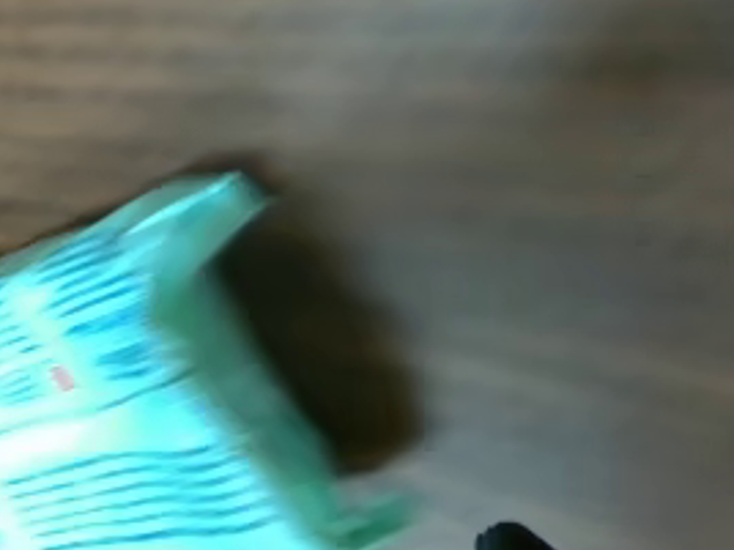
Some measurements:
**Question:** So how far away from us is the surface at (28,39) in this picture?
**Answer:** Roughly 15.3 cm.

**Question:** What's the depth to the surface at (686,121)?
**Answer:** Its depth is about 13.7 cm.

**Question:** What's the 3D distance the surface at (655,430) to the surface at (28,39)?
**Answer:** Roughly 12.8 cm.

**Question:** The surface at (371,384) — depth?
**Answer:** Maybe 16.5 cm.

